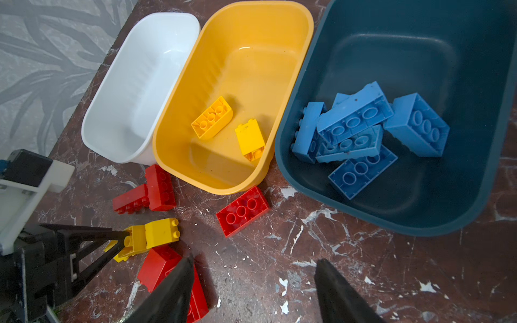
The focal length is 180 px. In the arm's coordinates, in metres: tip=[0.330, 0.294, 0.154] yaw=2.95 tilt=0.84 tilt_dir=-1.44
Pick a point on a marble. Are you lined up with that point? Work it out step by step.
Marble: pixel (446, 278)
Spot straight below the gripper: (288, 243)
Error right in the image ≈ 0.148 m
Error up in the image ≈ -0.027 m
Image right, in the arm's axes = (cos(yaw), sin(yaw)) = (cos(2.95), sin(2.95)) = (-0.982, 0.190)
Image up, in the arm's axes = (-sin(yaw), cos(yaw)) = (-0.190, -0.982)
Move = error right · image right + error up · image up = 0.148 · (-0.982, 0.190) + (-0.027) · (-0.190, -0.982) = (-0.140, 0.055) m
Goal = tip + move = (0.330, 0.294) + (-0.140, 0.055) = (0.190, 0.349) m
Distance to move = √((-0.140)² + 0.055²) = 0.150 m
Lined up (within 0.02 m)? 0.150 ≥ 0.02, so no
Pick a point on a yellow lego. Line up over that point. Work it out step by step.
Yellow lego: pixel (252, 144)
Spot straight below the gripper: (288, 243)
Error right in the image ≈ -0.032 m
Error up in the image ≈ 0.112 m
Image right, in the arm's axes = (cos(yaw), sin(yaw)) = (cos(2.95), sin(2.95)) = (-0.982, 0.190)
Image up, in the arm's axes = (-sin(yaw), cos(yaw)) = (-0.190, -0.982)
Move = error right · image right + error up · image up = -0.032 · (-0.982, 0.190) + 0.112 · (-0.190, -0.982) = (0.010, -0.116) m
Goal = tip + move = (0.330, 0.294) + (0.010, -0.116) = (0.340, 0.178) m
Distance to move = √(0.010² + (-0.116)²) = 0.116 m
Already lined up (within 0.02 m)? 0.116 ≥ 0.02, so no
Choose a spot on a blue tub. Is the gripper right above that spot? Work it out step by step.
Blue tub: pixel (435, 48)
Spot straight below the gripper: (288, 243)
Error right in the image ≈ 0.193 m
Error up in the image ≈ 0.208 m
Image right, in the arm's axes = (cos(yaw), sin(yaw)) = (cos(2.95), sin(2.95)) = (-0.982, 0.190)
Image up, in the arm's axes = (-sin(yaw), cos(yaw)) = (-0.190, -0.982)
Move = error right · image right + error up · image up = 0.193 · (-0.982, 0.190) + 0.208 · (-0.190, -0.982) = (-0.229, -0.168) m
Goal = tip + move = (0.330, 0.294) + (-0.229, -0.168) = (0.101, 0.126) m
Distance to move = √((-0.229)² + (-0.168)²) = 0.284 m
Lined up (within 0.02 m)? 0.284 ≥ 0.02, so no
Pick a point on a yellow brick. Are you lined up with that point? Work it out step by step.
Yellow brick: pixel (162, 233)
Spot straight below the gripper: (288, 243)
Error right in the image ≈ -0.171 m
Error up in the image ≈ 0.010 m
Image right, in the arm's axes = (cos(yaw), sin(yaw)) = (cos(2.95), sin(2.95)) = (-0.982, 0.190)
Image up, in the arm's axes = (-sin(yaw), cos(yaw)) = (-0.190, -0.982)
Move = error right · image right + error up · image up = -0.171 · (-0.982, 0.190) + 0.010 · (-0.190, -0.982) = (0.166, -0.042) m
Goal = tip + move = (0.330, 0.294) + (0.166, -0.042) = (0.496, 0.252) m
Distance to move = √(0.166² + (-0.042)²) = 0.171 m
Lined up (within 0.02 m)? 0.171 ≥ 0.02, so no
